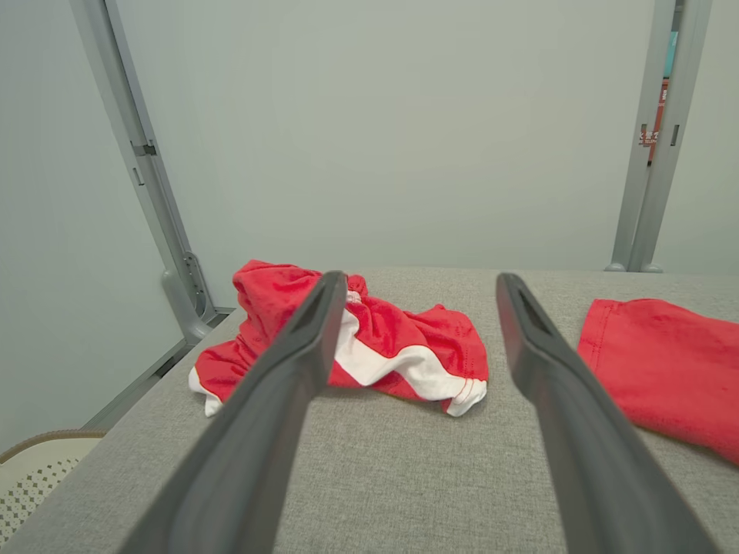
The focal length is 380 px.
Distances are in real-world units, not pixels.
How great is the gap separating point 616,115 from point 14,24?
0.912 m

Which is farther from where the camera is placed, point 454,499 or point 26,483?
point 26,483

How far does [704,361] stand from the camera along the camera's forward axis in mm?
247

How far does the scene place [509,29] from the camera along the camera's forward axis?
0.559 metres

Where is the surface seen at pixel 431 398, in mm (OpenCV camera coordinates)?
(42, 83, 257)

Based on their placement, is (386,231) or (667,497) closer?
(667,497)

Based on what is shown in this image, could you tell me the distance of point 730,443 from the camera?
0.191m

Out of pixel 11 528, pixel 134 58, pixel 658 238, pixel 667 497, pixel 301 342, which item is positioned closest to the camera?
pixel 667 497

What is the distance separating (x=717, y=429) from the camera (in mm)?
197

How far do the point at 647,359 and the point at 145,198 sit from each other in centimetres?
85.2

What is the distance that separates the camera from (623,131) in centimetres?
57.5

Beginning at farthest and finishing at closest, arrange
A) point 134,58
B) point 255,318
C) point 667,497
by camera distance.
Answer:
1. point 134,58
2. point 255,318
3. point 667,497

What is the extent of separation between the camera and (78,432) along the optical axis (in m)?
0.600

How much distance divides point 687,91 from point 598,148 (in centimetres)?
15.1

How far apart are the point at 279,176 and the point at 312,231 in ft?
0.433

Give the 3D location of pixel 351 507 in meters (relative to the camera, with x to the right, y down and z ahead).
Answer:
(-0.010, 0.133, 0.220)

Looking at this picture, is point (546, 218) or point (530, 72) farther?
point (546, 218)

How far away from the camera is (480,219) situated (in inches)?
28.09

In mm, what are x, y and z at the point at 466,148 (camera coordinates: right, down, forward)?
(175, -232, 661)

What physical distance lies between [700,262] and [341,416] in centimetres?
74.0

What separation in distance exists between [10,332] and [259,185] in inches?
18.25

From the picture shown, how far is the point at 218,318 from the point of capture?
1009 mm

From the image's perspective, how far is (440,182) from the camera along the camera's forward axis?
2.303ft
